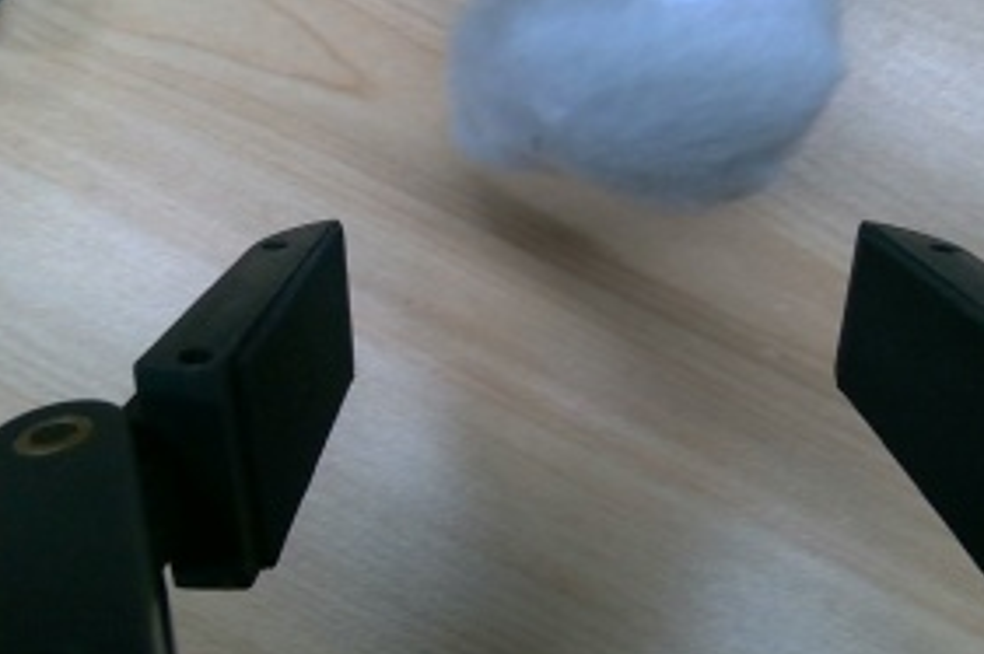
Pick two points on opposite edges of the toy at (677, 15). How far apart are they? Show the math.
Real size ≈ 4.7 cm
Edge pixels: (463, 15), (835, 15)
Size in pixels = 835 − 463 = 372 px
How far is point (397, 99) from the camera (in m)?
0.140
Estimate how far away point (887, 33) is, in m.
0.136
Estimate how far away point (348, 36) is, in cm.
14.1
